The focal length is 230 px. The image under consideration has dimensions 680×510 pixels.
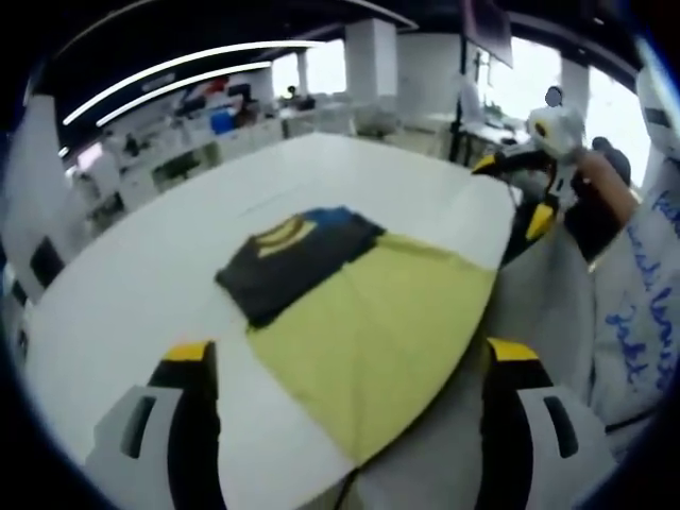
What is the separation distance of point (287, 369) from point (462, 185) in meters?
0.693

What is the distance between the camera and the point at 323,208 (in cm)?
54.3

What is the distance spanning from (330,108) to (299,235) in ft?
8.309

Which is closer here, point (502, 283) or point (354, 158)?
point (502, 283)

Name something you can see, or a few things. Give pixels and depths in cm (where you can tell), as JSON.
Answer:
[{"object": "white table", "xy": [138, 308]}, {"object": "yellow template", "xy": [372, 338], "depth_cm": 28.8}, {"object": "dark garment", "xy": [294, 259], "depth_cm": 40.6}]

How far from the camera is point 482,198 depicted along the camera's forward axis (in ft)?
1.904

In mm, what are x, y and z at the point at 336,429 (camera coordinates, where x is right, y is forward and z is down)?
(-13, 193, 202)

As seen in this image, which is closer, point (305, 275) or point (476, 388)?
point (476, 388)

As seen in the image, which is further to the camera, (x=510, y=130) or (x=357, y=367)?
(x=510, y=130)

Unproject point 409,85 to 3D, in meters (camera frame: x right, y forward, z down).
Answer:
(1.344, 3.857, -3.564)

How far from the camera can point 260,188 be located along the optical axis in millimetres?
669

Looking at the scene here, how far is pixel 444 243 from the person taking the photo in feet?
1.415

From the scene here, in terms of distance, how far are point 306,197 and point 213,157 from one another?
2349 millimetres

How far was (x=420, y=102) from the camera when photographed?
3970 mm

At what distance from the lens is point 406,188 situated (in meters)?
0.621

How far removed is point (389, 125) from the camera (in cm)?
312.9

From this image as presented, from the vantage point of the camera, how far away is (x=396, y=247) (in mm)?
423

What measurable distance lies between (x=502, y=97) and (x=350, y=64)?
3.024 meters
